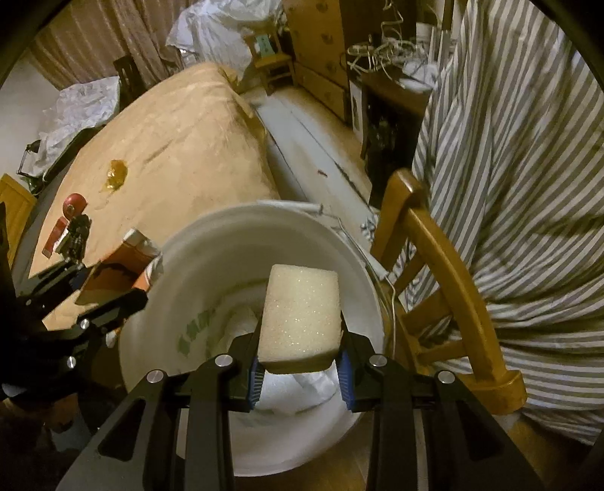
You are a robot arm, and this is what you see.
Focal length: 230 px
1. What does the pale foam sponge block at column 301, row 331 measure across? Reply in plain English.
Around 33 millimetres across.
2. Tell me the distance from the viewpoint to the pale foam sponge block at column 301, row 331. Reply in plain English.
That's 89 millimetres.
